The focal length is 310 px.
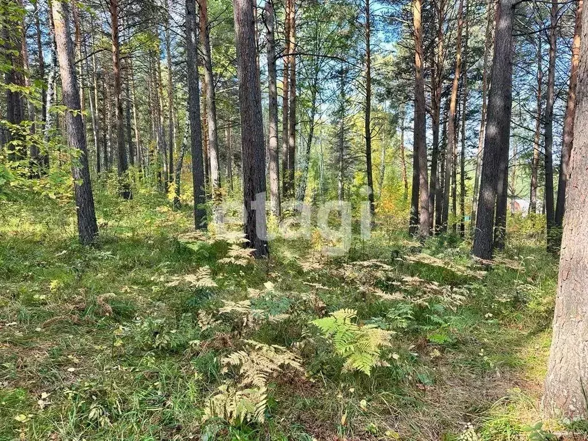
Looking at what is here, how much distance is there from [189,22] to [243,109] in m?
4.08

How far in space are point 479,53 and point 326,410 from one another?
1497cm

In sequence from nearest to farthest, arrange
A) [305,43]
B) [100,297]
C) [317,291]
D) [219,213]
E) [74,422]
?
[74,422], [100,297], [317,291], [219,213], [305,43]

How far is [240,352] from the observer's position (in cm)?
249

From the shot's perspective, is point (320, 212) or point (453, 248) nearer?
point (453, 248)

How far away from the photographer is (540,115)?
12.0m

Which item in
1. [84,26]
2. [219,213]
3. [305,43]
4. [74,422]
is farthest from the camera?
[84,26]

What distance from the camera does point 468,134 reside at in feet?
61.0

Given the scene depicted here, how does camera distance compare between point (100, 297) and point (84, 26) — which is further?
point (84, 26)

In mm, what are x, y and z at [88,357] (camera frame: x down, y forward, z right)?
(1224, 2762, -1839)

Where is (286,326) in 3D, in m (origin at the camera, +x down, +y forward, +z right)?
(1.13, 3.29, -0.08)

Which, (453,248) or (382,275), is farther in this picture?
(453,248)

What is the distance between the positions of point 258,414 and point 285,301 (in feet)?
4.63

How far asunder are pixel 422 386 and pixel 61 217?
8.34m

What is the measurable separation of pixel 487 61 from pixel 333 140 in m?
18.9

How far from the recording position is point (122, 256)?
224 inches

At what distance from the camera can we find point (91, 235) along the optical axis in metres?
6.51

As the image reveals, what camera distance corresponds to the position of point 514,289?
487 centimetres

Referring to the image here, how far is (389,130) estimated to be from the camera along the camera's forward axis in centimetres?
1573

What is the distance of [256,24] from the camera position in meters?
11.1

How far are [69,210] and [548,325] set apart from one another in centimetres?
860

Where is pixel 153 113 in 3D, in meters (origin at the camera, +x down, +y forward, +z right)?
(-7.29, 21.05, -9.60)

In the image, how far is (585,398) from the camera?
2.11 metres
